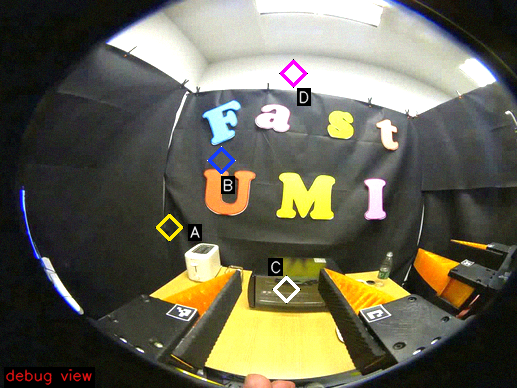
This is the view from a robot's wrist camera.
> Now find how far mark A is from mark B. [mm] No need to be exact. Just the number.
565
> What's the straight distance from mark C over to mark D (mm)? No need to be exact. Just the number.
1552
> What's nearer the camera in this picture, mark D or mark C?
mark C
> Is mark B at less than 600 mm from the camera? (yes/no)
No
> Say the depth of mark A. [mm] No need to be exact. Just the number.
959
